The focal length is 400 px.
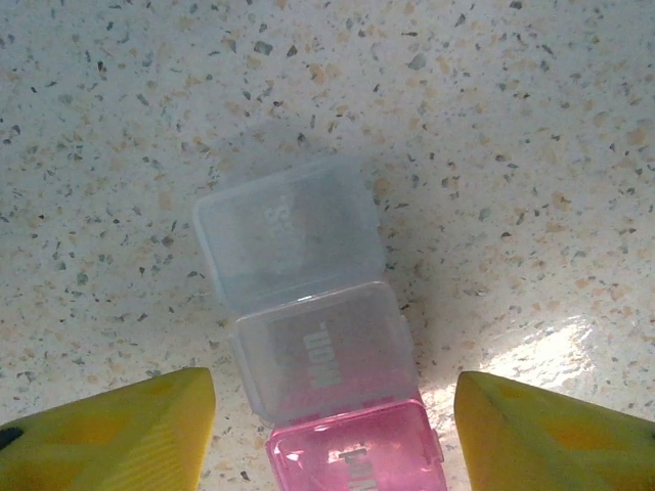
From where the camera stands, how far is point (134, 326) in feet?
0.39

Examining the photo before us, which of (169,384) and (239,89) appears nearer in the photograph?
(169,384)

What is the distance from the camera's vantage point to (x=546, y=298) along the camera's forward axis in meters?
0.11

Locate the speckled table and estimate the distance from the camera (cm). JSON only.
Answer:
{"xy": [512, 123], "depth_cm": 10.2}

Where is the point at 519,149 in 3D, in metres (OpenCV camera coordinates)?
(0.050, -0.025, 0.103)

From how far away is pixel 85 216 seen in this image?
0.372ft

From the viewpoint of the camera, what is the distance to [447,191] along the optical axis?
106 millimetres

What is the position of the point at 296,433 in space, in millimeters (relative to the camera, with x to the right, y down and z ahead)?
(-8, 47, 99)

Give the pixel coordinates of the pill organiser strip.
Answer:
(312, 328)

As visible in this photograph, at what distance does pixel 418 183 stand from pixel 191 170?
2.43 inches

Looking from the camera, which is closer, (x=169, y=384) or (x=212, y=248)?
(x=169, y=384)

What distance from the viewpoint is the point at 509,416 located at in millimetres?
67

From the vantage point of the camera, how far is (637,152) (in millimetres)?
101

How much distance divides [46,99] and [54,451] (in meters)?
0.10

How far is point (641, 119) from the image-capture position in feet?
0.33

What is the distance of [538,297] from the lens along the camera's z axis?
0.355 ft

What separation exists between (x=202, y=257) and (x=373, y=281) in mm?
49

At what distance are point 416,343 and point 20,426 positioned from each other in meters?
0.09
